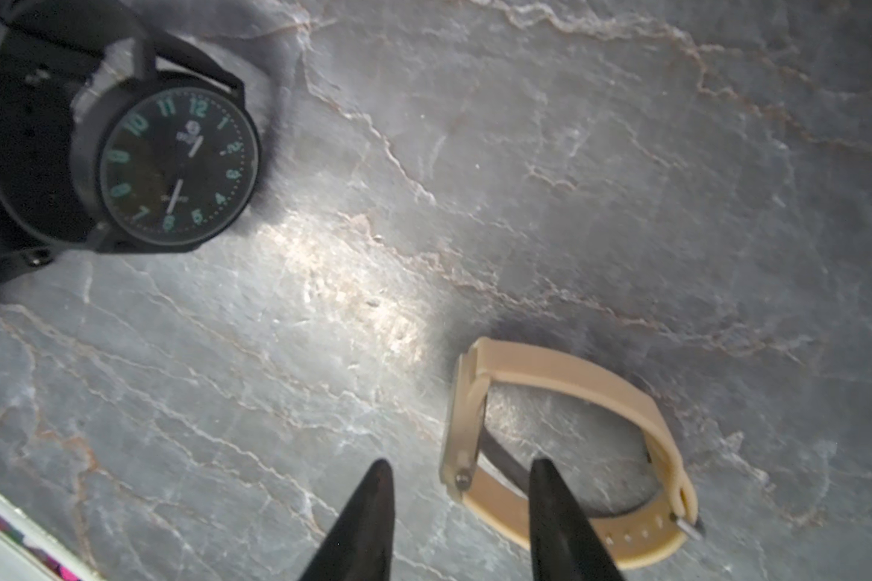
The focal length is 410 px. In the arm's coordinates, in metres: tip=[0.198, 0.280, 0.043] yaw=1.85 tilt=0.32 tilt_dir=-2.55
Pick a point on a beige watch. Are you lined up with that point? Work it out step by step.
Beige watch: at (641, 535)
Going straight down, the gripper lands at: (470, 412)
Gap right in the picture ≈ 0.052 m
Gap up in the picture ≈ -0.033 m
Picture right, in the arm's axes = (cos(yaw), sin(yaw)) = (cos(1.85), sin(1.85)) = (-0.276, 0.961)
Picture up, in the arm's axes = (-sin(yaw), cos(yaw)) = (-0.961, -0.276)
Move = gap right · picture right + gap up · picture up = 0.052 · (-0.276, 0.961) + (-0.033) · (-0.961, -0.276) = (0.017, 0.059) m
New position = tip + move = (0.198, 0.280) + (0.017, 0.059) = (0.215, 0.339) m
Length of the move = √(0.017² + 0.059²) = 0.061 m
Lined up (within 0.02 m)? 0.061 ≥ 0.02, so no
